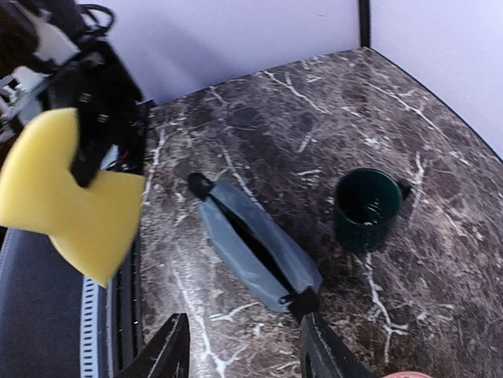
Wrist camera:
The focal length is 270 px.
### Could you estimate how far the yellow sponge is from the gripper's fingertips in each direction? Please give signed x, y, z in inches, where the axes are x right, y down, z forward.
(-3.0, -1.4, 0.9)

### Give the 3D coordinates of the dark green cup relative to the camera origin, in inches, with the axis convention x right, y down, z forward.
(7.0, 0.5, 14.0)

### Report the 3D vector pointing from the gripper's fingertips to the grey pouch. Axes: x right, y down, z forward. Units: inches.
(0.9, 1.0, 7.7)

